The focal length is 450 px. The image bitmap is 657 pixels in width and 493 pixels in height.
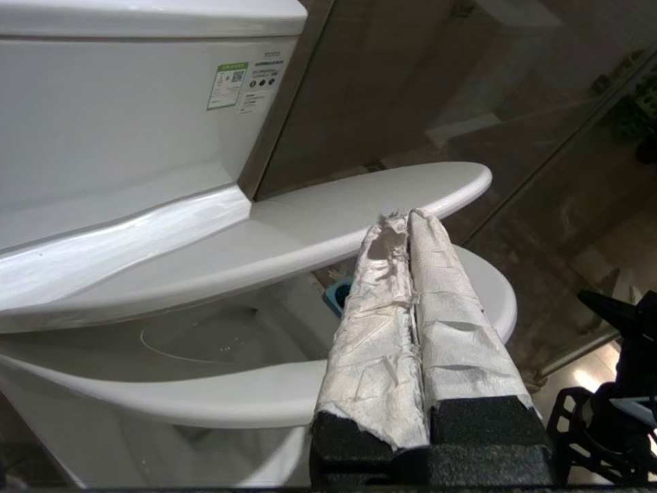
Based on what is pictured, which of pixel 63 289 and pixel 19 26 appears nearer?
pixel 19 26

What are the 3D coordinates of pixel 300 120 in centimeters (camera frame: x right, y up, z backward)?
(-7.0, 32.4, -115.3)

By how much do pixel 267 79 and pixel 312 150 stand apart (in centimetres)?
69.2

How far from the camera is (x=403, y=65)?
120.2cm

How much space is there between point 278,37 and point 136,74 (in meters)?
0.189

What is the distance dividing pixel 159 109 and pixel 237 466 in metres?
0.516

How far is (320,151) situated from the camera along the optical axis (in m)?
1.328

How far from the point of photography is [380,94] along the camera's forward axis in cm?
126.0

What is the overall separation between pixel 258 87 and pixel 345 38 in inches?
19.56

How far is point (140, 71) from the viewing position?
1.550 feet

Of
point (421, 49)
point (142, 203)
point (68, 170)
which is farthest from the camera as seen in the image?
point (421, 49)

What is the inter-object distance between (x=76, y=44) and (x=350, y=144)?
1.057m

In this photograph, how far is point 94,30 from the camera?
41.1 cm

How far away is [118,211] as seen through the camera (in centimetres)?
62.7

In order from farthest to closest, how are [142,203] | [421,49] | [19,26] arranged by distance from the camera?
[421,49]
[142,203]
[19,26]

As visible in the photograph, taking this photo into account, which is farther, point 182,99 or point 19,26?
point 182,99

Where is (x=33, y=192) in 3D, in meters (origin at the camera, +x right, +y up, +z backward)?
(-0.321, 0.059, -0.505)

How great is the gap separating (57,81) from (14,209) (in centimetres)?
16.9

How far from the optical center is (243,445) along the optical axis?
2.244 feet

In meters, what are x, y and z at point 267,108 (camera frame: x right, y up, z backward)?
(-0.087, 0.203, -0.663)

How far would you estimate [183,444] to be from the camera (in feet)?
2.190

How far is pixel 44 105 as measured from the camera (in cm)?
43.4

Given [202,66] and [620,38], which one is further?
[620,38]
